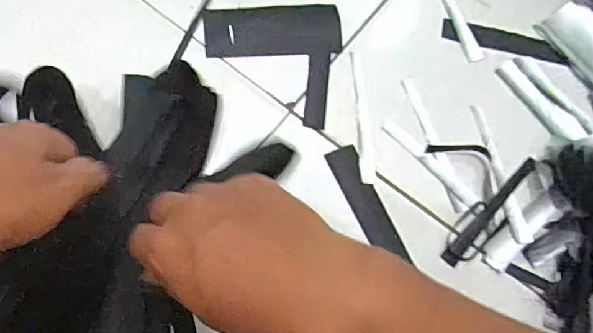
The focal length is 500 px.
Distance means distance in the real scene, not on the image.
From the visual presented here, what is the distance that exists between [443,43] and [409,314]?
0.392 meters

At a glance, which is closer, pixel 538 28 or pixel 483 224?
pixel 483 224

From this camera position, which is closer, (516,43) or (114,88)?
(114,88)

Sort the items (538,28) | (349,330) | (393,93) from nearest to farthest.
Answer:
(349,330) < (393,93) < (538,28)

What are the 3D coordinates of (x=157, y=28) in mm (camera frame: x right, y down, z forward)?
(-143, -140, 501)

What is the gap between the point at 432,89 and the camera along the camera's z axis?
53.4 centimetres

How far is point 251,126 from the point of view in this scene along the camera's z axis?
47.5 cm

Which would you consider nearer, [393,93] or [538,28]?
[393,93]

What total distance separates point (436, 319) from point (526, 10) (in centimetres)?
47.0

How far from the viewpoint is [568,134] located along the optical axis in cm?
54.8

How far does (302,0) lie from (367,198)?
0.729ft

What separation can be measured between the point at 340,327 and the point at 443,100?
14.37 inches

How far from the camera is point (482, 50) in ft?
1.828

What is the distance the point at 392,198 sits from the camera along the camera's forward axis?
49.0 centimetres

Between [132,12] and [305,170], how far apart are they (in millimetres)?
240

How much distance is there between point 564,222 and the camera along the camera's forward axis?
50.3 cm

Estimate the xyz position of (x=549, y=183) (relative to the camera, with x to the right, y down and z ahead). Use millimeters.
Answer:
(232, 19, 521)

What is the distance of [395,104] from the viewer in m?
0.520

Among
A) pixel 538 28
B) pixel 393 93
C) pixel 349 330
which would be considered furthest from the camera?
pixel 538 28

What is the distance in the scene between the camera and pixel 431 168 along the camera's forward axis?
504 millimetres

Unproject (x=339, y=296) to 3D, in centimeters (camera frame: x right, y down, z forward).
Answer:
(1.7, 5.7, 21.7)

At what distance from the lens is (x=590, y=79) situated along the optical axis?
1.879ft

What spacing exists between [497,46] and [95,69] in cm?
40.8
